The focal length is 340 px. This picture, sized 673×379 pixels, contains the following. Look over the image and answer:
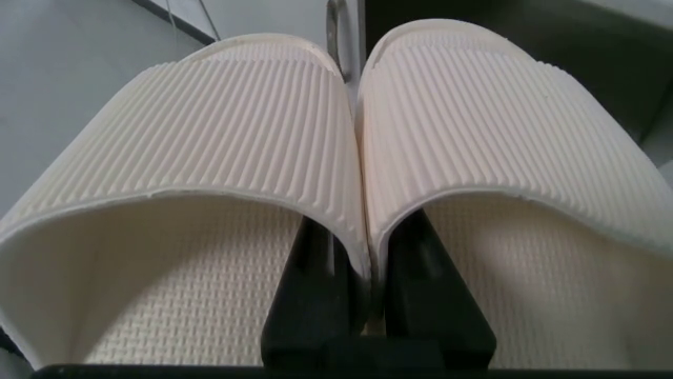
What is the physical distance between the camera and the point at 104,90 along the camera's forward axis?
1478 millimetres

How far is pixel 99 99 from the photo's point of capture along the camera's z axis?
1.45 metres

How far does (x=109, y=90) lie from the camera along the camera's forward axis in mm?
1469
